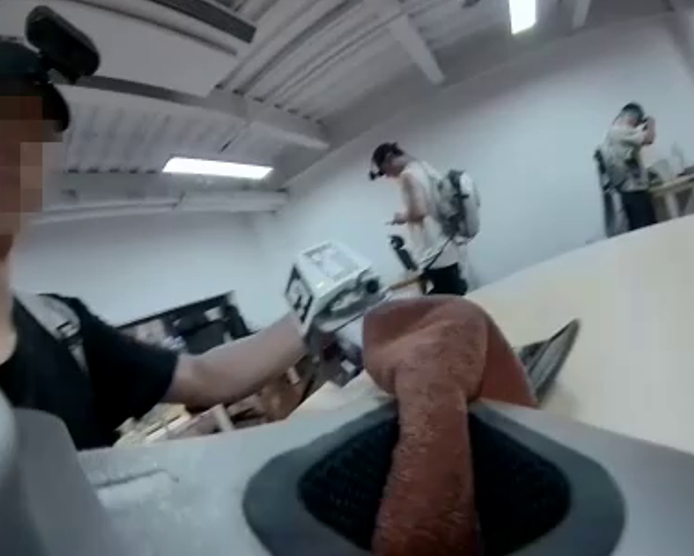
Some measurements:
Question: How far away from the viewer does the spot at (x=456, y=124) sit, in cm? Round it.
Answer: Looks like 287 centimeters.

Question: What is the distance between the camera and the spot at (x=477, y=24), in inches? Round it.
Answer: Approximately 84 inches.

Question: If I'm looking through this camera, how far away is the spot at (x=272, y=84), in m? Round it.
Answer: It's 2.71 meters away.

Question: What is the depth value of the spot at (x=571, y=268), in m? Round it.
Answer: The camera is 0.45 meters from the spot at (x=571, y=268).

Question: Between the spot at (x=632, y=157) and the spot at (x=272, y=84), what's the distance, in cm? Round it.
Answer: ~361 centimeters

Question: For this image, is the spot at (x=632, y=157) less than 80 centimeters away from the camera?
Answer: No

